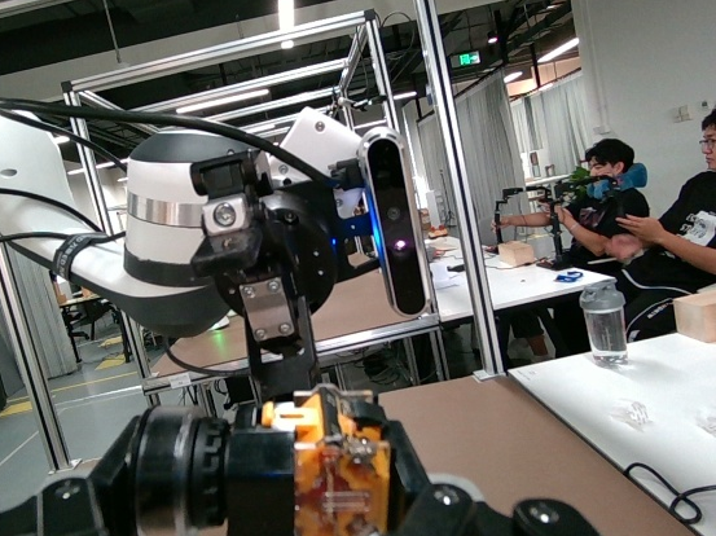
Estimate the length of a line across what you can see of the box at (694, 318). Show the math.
Actual size: about 11.4 cm
Edges: (694, 294), (694, 338)
Apparent size = 338 - 294 = 44 px
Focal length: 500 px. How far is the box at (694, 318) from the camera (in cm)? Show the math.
Depth = focal length * actual size / apparent size = 500 * 11.4 / 44 = 129.5 cm
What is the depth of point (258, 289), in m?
0.285
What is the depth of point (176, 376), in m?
1.951
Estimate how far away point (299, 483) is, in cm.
12.8
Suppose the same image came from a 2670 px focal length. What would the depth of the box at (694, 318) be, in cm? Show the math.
Depth = focal length * actual size / apparent size = 2670 * 11.4 / 44 = 691.8 cm
